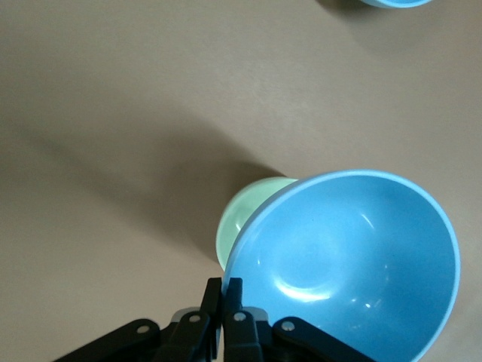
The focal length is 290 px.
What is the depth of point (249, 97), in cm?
31.1
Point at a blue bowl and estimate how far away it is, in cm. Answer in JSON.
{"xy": [349, 252], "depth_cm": 18.6}
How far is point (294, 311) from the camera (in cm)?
19.1
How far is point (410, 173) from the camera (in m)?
0.38
